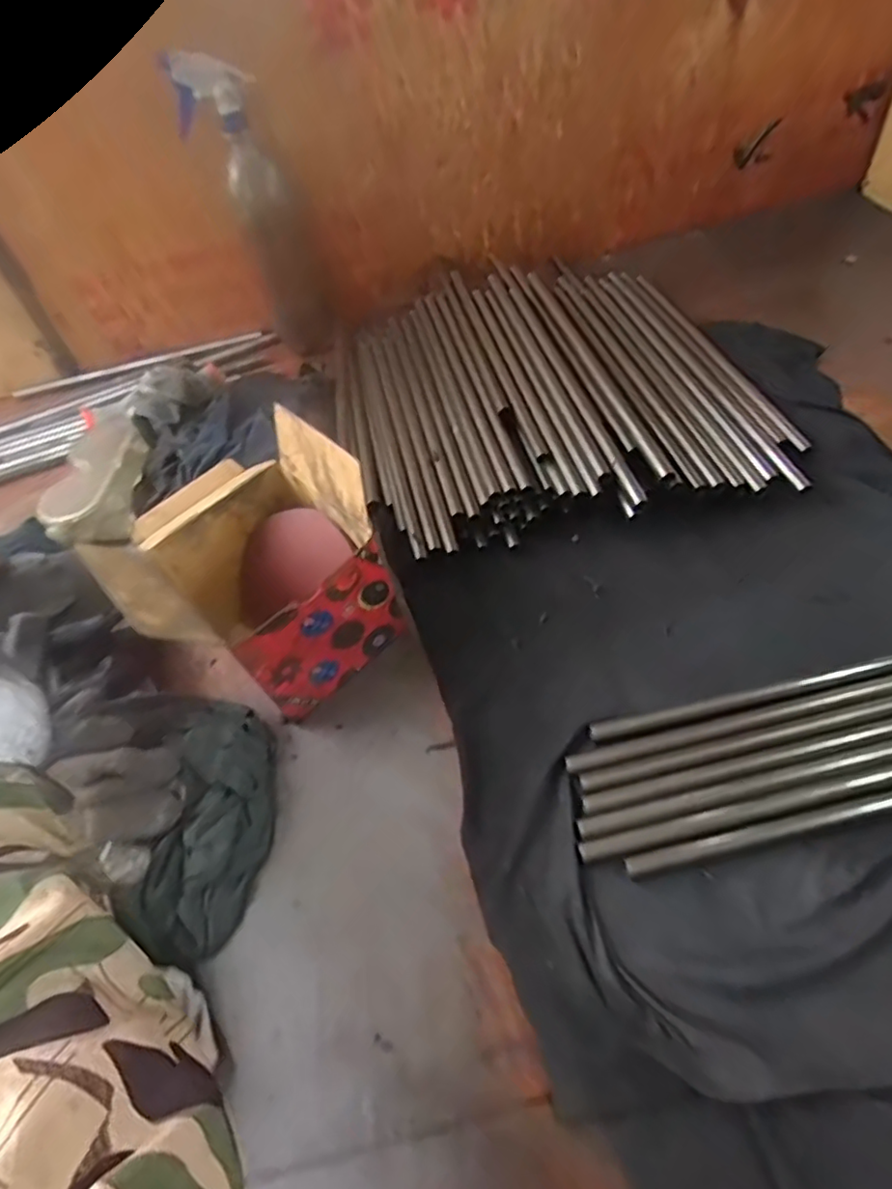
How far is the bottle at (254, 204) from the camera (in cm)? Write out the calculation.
Opposite edges: (194, 53), (318, 356)
Real span ≈ 38.0 cm
Span in the image = √((318 − 194)² + (356 − 53)²) = 327 px
Focal length ≈ 610 px
Depth = focal length × real span ÷ span in the image = 610 × 38.0 ÷ 327 = 70.9 cm
